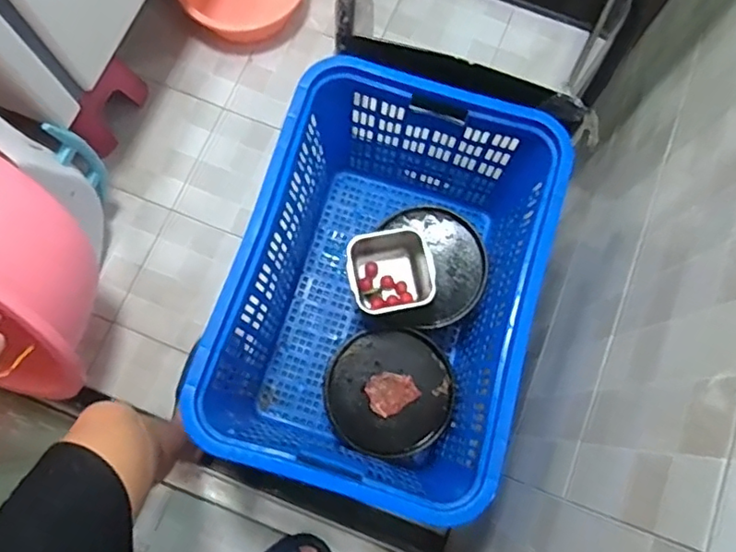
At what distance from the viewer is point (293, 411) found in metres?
1.132

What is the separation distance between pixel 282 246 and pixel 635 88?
0.809m

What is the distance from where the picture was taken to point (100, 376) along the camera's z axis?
129.1 cm

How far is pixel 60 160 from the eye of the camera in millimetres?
1061

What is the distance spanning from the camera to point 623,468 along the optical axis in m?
0.613

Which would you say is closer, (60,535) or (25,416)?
(60,535)

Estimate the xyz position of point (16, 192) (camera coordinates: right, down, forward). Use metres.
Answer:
(-0.558, -0.132, 0.903)

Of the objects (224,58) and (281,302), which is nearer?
(281,302)

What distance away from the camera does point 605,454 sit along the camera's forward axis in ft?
2.181

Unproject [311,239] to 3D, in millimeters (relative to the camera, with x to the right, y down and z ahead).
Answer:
(-119, -76, 1193)

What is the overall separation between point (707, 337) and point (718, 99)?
38.3cm

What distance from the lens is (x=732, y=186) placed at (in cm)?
62.2

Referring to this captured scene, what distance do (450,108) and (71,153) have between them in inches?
28.19

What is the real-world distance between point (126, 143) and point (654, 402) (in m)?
1.294

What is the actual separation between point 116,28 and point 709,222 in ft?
3.400

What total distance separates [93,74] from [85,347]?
23.55 inches

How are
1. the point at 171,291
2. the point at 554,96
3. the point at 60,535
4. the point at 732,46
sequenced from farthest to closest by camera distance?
the point at 171,291
the point at 554,96
the point at 732,46
the point at 60,535

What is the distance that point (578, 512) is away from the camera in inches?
26.33

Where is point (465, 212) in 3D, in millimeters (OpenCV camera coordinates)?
(210, -137, 1232)

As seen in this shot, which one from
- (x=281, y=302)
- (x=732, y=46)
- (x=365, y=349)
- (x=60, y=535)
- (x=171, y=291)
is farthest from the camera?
(x=171, y=291)

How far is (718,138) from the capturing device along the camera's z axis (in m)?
0.713

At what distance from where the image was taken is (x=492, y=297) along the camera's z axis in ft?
3.258

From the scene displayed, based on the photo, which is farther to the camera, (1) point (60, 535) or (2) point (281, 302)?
(2) point (281, 302)
